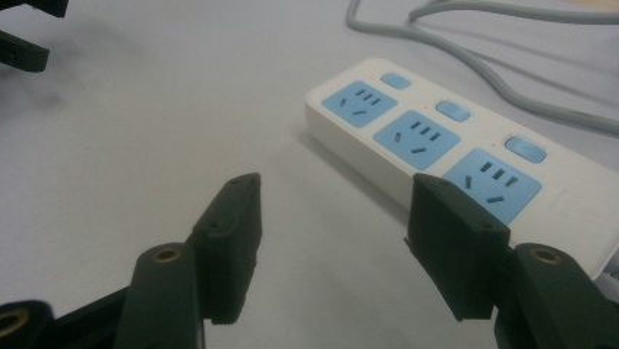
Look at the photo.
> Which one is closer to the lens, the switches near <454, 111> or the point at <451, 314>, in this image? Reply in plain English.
Between the switches near <454, 111> and the point at <451, 314>, the one more in the foreground is the point at <451, 314>.
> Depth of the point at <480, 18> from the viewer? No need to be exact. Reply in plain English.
From where the picture was taken, the point at <480, 18> is about 304 mm away.
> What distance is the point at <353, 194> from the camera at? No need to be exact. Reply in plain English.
The z-distance from the camera to the point at <353, 194> is 185 mm.
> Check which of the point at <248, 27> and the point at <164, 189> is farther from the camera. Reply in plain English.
Of the point at <248, 27> and the point at <164, 189>, the camera is farther from the point at <248, 27>.
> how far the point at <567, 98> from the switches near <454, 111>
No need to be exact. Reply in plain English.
The actual distance between the point at <567, 98> and the switches near <454, 111> is close to 111 mm.
